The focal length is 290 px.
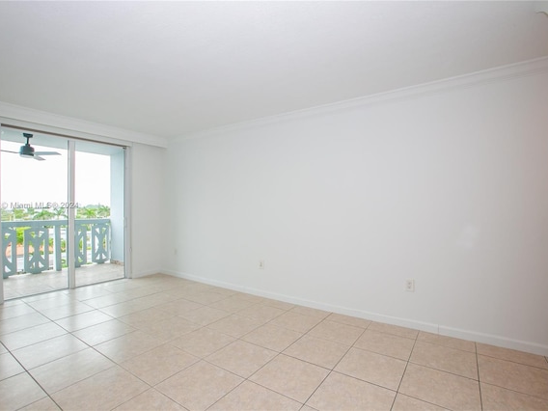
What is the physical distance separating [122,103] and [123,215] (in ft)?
7.83

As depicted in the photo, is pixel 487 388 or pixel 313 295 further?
pixel 313 295

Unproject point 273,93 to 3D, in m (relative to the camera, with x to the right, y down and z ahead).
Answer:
(-0.01, -1.24, 3.18)

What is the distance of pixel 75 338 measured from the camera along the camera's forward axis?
2.74m

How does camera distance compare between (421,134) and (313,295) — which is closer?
(421,134)

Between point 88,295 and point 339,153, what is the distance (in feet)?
13.1

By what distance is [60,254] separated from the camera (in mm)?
5149

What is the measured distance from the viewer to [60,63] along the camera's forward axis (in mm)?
2425

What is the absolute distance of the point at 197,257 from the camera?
4925mm

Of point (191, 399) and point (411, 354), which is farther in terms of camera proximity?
point (411, 354)

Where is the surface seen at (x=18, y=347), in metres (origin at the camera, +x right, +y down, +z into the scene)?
(-2.31, 1.29, 2.52)

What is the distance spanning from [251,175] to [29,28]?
2.80 meters

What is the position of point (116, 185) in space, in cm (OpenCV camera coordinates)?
(-292, -36, 520)

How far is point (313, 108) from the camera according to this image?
3668mm

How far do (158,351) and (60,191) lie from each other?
3.27m

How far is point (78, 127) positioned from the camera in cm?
413

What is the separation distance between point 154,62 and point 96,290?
3.52m

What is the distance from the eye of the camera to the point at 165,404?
1842 mm

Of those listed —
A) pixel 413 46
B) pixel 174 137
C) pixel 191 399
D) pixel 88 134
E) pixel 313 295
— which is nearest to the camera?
pixel 191 399

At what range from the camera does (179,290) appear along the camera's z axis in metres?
4.35

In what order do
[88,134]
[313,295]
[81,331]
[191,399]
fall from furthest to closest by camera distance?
[88,134] → [313,295] → [81,331] → [191,399]

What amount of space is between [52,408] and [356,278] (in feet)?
9.53

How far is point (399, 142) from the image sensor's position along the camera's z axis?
3.15 m
